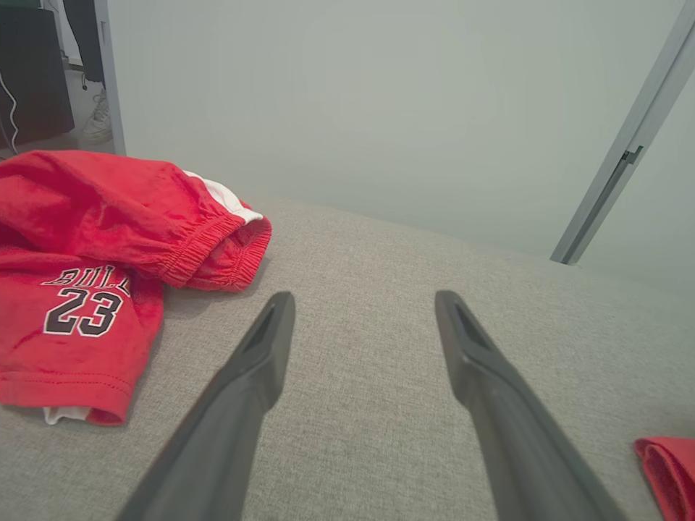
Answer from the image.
The surface at 72,236 and the surface at 262,174: which of them is farther from the lens? -> surface at 262,174
What's the z-distance of the surface at 649,404 from the camera (mm)? Roughly is fine. Just the number. -> 238
From this vantage point, how far off is the surface at 95,396 (mm)? Roughly is fine. Just the number. -> 180
